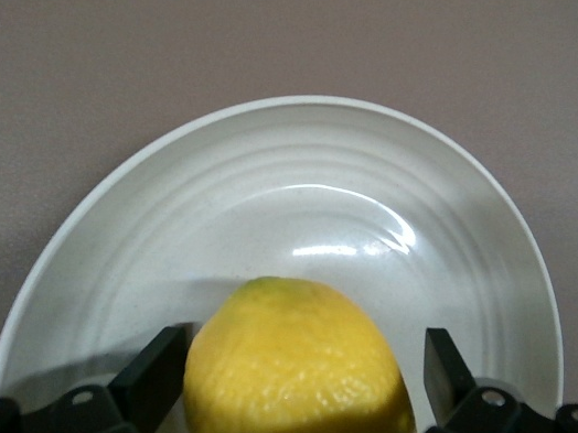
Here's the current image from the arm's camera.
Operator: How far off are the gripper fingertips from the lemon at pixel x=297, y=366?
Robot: 2.5 inches
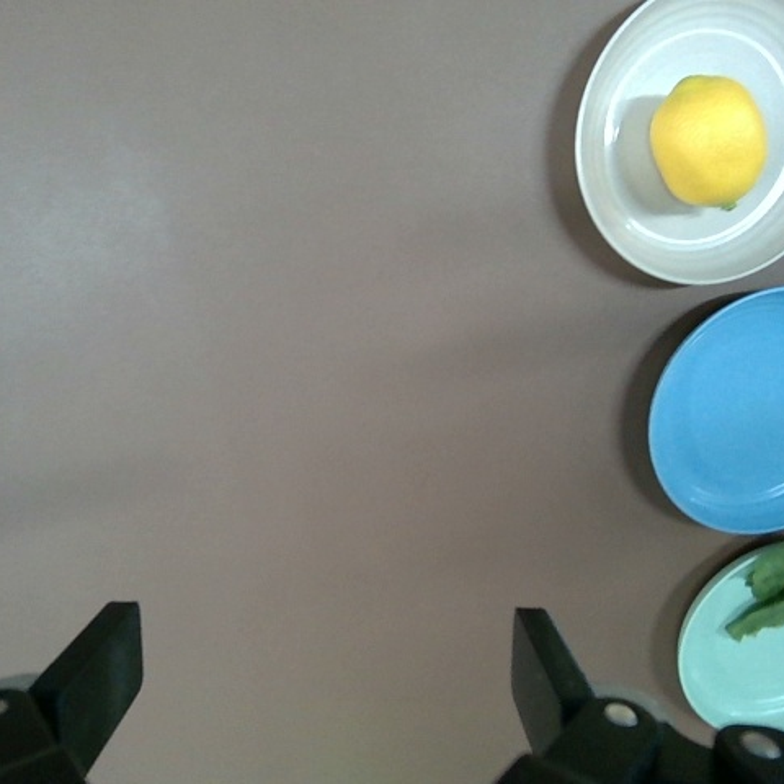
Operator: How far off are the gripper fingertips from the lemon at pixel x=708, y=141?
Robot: 15.1 inches
